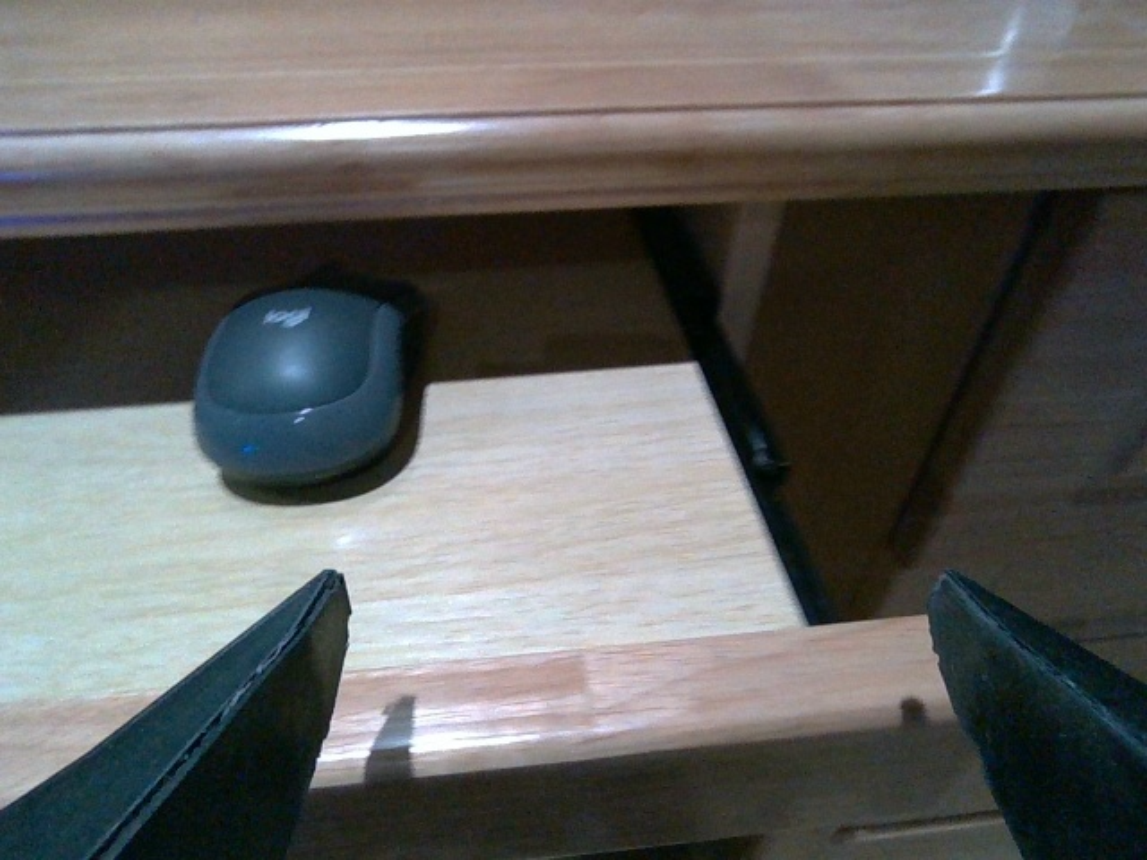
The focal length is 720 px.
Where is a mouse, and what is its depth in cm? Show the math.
Pixel: (303, 409)
Endpoints: (195, 390), (408, 383)
Span in pixels = sqrt((408 - 195)^2 + (390 - 383)^2) = 213 px
Physical span ≈ 5.4 cm
Depth = focal length * physical span / span in pixels = 720 * 5.4 / 213 = 18.3 cm
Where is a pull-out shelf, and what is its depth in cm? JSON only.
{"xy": [538, 504], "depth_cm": 19.0}
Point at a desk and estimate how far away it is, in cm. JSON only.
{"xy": [538, 74], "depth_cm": 20.9}
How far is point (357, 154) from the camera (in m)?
0.175
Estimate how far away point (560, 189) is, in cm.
18.8
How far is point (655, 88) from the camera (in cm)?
19.9
